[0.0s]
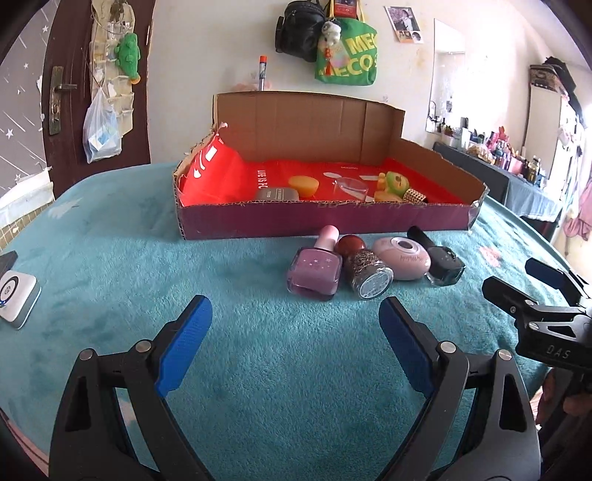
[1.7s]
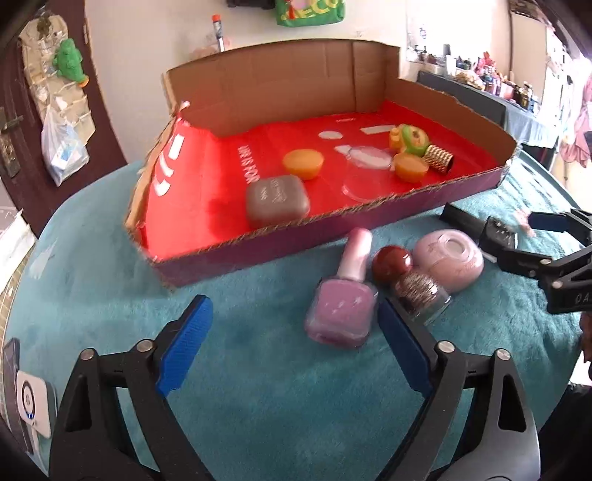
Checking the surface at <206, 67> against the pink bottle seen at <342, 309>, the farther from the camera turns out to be the surface at <206, 67>.
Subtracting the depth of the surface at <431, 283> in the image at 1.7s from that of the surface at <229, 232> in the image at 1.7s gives 66 mm.
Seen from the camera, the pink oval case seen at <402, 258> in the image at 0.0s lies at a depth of 160 mm.
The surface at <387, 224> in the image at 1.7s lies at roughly 170 mm from the camera.
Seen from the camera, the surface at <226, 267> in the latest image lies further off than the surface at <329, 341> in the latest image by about 35 mm.
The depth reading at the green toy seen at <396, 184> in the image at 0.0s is 284 mm.
